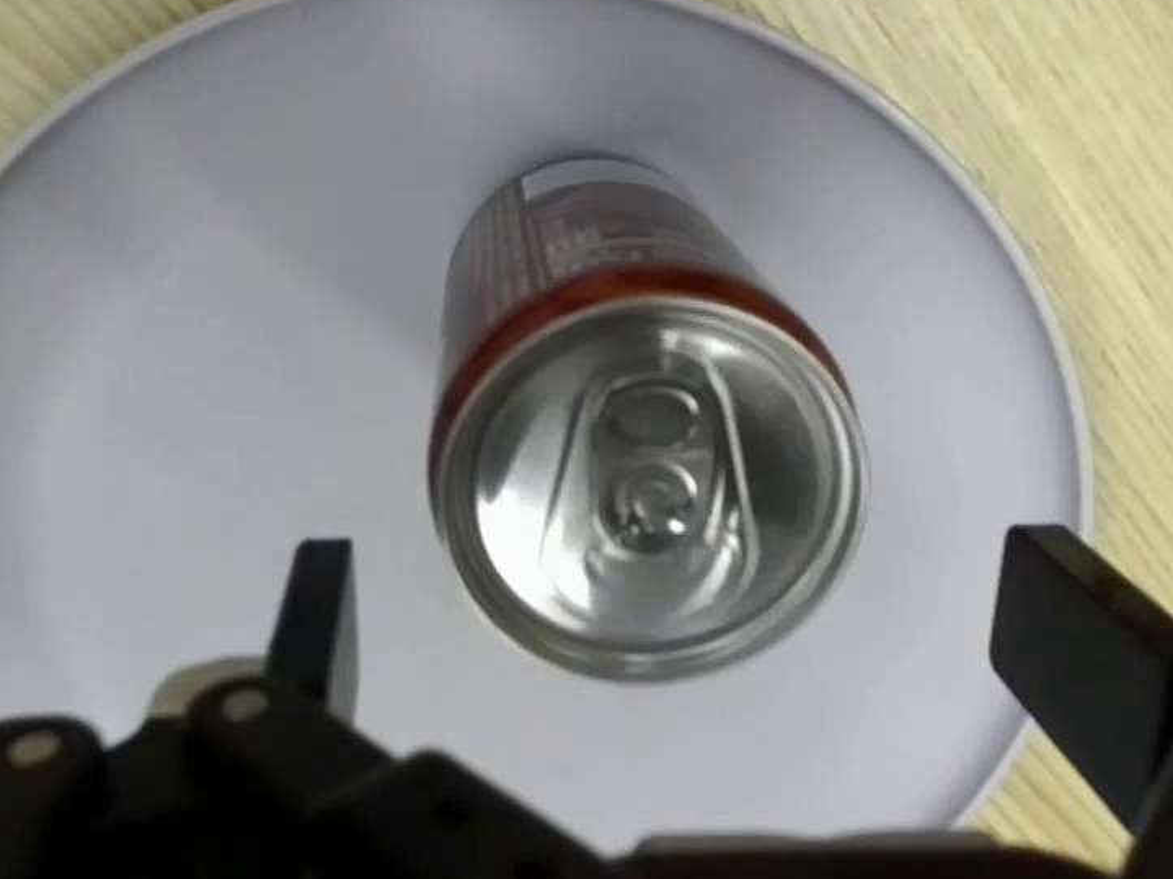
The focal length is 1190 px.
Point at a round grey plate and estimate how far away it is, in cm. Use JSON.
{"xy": [149, 415], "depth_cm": 26.2}
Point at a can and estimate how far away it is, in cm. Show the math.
Pixel: (648, 468)
Edge pixels: (461, 579), (769, 293)
Size in the image = √((769 - 461)² + (579 - 293)²) = 420 px
True size ≈ 5.3 cm
Depth = focal length · true size / size in the image = 1190 · 5.3 / 420 = 15.0 cm
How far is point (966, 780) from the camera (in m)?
0.291
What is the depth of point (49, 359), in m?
0.255
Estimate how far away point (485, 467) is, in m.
0.149
